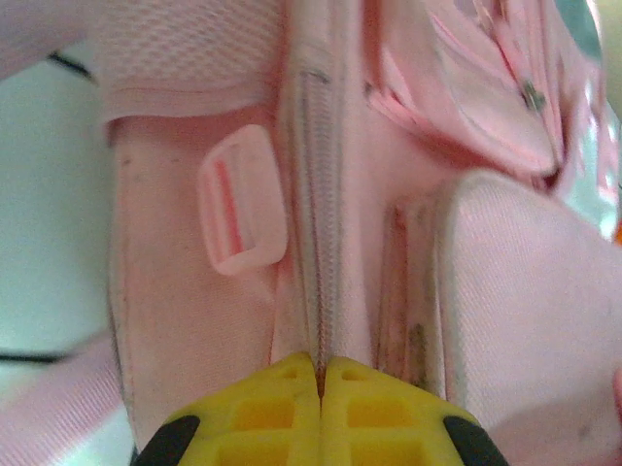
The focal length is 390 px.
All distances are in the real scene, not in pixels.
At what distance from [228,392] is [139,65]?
3.37 inches

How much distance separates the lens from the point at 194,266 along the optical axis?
0.430 feet

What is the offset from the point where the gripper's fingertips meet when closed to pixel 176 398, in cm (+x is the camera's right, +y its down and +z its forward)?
(-4.6, 2.1, 3.4)

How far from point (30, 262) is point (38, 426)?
0.055m

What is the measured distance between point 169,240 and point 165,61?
5.6 cm

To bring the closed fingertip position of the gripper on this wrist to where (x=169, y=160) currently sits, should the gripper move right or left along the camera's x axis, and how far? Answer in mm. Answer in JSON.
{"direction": "left", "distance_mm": 48}

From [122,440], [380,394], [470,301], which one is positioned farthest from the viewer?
[122,440]

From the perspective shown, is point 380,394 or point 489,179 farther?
point 489,179

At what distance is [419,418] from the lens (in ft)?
0.209

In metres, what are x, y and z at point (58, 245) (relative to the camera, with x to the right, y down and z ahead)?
(-0.086, 0.003, 0.131)

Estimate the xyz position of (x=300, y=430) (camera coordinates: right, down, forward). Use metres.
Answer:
(-0.001, 0.031, 0.060)

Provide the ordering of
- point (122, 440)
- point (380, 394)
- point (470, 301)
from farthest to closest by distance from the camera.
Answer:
point (122, 440) > point (470, 301) > point (380, 394)

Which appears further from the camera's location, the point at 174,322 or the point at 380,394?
the point at 174,322

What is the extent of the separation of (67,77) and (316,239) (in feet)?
0.360

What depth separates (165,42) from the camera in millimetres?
101

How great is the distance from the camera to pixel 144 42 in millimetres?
100

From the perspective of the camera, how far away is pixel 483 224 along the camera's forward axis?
12.0 cm

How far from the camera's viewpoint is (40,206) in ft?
0.419

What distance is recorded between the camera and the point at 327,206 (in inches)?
3.78

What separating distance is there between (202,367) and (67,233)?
6.6 cm

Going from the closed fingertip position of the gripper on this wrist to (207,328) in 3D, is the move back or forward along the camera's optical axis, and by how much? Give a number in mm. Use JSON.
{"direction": "forward", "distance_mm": 37}

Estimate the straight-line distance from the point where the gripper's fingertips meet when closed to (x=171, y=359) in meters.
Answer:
0.060

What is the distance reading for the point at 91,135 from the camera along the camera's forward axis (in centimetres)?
13.7

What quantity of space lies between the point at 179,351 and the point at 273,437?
80 millimetres

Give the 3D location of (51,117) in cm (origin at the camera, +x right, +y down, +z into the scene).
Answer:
(-8.8, -4.0, 13.0)

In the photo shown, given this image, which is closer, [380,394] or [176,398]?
[380,394]

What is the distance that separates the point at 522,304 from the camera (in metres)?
0.137
